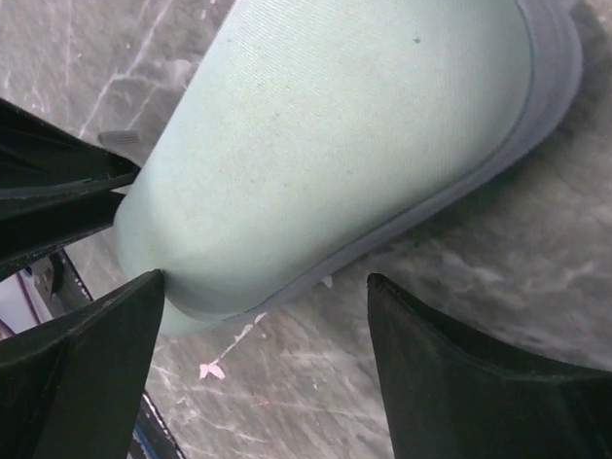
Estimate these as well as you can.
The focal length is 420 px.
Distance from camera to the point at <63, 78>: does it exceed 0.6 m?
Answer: Nope.
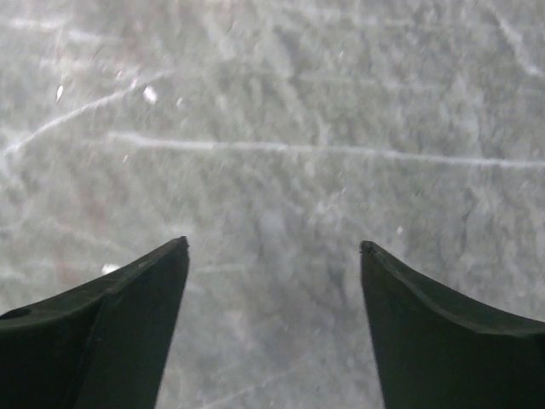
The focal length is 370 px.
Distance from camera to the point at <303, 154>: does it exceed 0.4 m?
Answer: Nope.
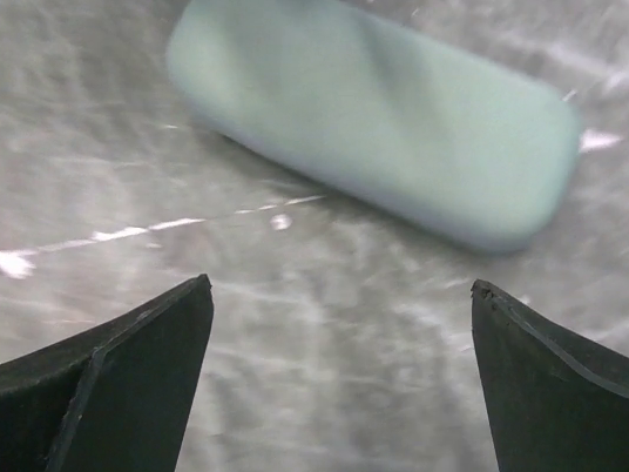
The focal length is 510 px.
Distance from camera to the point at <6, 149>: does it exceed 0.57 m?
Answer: Nope.
